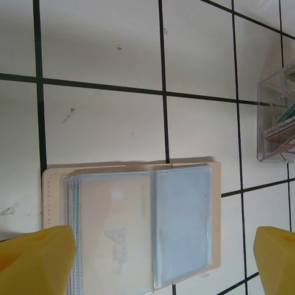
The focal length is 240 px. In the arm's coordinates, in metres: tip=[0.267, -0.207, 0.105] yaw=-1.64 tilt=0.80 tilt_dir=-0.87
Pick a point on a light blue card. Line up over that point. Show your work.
Light blue card: at (181, 221)
Where the gripper would land: (86, 205)
Gap right in the picture ≈ 0.080 m
Gap up in the picture ≈ -0.021 m
Picture right, in the arm's axes = (cos(yaw), sin(yaw)) = (cos(-1.64), sin(-1.64)) = (-0.069, -0.998)
Picture up, in the arm's axes = (-sin(yaw), cos(yaw)) = (0.998, -0.069)
Move = gap right * picture right + gap up * picture up = 0.080 * (-0.069, -0.998) + (-0.021) * (0.998, -0.069) = (-0.026, -0.078) m
New position = tip + move = (0.267, -0.207) + (-0.026, -0.078) = (0.241, -0.285) m
Length of the move = sqrt((-0.026)^2 + (-0.078)^2) = 0.082 m
Lined up to begin with (within 0.02 m)? 0.082 >= 0.02, so no
